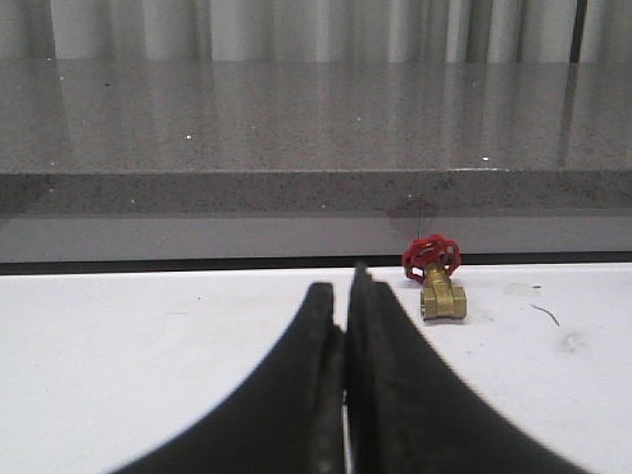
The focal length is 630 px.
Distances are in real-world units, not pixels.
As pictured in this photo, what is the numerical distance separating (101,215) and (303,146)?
0.196 m

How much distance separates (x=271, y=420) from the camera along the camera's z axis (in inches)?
2.97

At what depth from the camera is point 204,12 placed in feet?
3.747

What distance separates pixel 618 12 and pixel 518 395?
974mm

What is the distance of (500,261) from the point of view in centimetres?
60.5

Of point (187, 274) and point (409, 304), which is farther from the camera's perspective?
point (187, 274)

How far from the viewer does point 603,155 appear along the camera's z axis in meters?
0.585

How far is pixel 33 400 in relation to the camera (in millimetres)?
427

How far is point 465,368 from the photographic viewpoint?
1.469 ft

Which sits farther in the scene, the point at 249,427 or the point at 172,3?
the point at 172,3

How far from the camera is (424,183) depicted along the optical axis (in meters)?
0.558

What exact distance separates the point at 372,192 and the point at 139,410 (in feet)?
0.867

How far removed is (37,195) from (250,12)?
0.673m

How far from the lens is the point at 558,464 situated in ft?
0.215

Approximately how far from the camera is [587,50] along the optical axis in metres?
1.132

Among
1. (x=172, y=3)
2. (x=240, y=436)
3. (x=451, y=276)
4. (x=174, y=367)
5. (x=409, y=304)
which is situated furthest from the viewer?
(x=172, y=3)

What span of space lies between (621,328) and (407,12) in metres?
0.776

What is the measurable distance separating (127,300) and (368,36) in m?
0.781

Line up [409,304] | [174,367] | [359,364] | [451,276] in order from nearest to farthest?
[359,364] → [174,367] → [409,304] → [451,276]

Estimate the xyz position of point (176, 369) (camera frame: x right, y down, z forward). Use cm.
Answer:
(-9.6, 9.1, 45.5)

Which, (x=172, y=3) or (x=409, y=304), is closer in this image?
(x=409, y=304)

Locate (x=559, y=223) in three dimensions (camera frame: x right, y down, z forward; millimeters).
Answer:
(229, -12, 581)

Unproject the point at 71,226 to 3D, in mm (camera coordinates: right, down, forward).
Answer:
(-217, -11, 576)
